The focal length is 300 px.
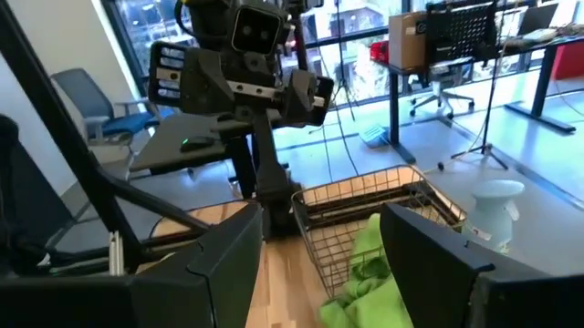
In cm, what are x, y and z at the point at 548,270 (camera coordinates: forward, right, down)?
(143.8, 123.0, 52.2)

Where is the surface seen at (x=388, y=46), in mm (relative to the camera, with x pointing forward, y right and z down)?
(2430, 744, -974)

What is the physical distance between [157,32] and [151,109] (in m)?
0.901

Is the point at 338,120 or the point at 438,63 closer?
the point at 438,63

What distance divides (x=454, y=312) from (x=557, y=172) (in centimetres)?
271.3

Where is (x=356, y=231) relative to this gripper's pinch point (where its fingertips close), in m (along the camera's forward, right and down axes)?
(0.574, 0.124, 0.138)

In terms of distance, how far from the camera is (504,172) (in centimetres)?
218.9

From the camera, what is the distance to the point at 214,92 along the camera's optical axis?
242 millimetres

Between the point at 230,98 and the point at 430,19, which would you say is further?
the point at 430,19

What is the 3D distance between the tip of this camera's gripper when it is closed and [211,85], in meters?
0.178

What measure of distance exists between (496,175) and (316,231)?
2057 millimetres

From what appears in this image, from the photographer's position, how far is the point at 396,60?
2.317m

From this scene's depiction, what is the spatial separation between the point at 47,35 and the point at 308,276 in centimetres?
354.0

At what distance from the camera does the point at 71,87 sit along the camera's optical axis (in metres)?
2.809

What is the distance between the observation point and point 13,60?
1.562 ft

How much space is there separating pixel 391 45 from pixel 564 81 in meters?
2.539

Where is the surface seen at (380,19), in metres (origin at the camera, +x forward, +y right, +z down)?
(3.349, 0.933, -1.646)

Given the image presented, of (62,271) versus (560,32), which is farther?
(560,32)

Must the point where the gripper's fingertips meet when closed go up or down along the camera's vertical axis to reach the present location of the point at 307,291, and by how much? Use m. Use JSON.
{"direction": "down", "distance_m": 0.226}

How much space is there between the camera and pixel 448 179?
7.289ft

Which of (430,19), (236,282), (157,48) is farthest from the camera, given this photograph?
(430,19)

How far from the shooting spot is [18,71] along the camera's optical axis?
48.4 centimetres

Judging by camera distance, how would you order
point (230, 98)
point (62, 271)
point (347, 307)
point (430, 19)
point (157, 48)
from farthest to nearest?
point (430, 19) → point (62, 271) → point (347, 307) → point (157, 48) → point (230, 98)

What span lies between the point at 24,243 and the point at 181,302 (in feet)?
2.826

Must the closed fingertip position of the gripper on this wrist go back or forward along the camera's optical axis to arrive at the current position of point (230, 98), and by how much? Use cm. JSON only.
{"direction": "forward", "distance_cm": 11.6}

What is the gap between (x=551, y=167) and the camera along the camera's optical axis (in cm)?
214.7

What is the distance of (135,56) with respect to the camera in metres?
3.360
